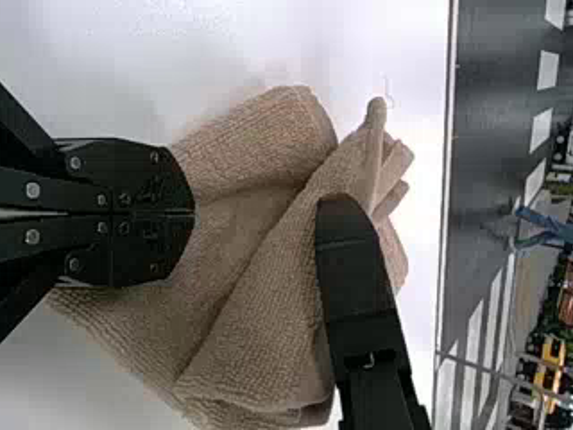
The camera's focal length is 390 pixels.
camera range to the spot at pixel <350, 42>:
0.31 m
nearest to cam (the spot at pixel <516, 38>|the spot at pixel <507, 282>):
the spot at pixel <516, 38>
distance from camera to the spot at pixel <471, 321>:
4.29 m
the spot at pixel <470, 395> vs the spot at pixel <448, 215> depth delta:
1.41 m
